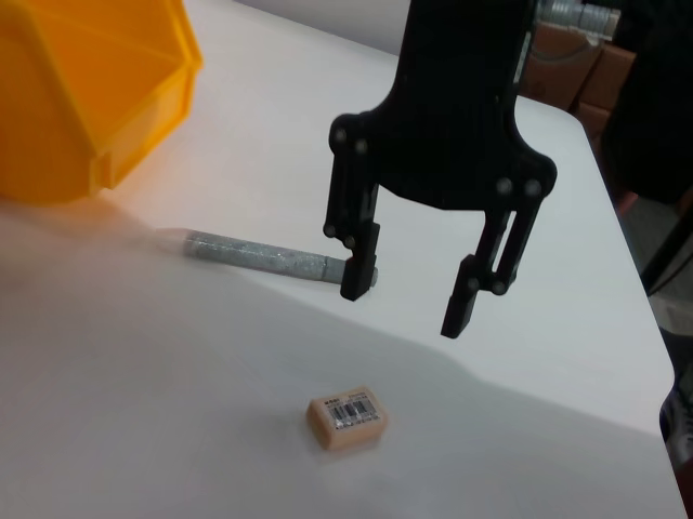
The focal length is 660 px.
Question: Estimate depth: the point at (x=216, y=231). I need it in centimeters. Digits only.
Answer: 39.3

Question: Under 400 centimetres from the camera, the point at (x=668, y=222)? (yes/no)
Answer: Yes

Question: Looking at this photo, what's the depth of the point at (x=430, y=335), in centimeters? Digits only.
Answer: 37.5

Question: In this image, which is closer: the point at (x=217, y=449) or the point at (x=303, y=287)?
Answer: point at (x=217, y=449)

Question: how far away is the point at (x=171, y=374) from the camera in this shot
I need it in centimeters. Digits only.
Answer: 30.5

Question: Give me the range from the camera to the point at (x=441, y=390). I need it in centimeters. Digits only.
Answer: 34.4

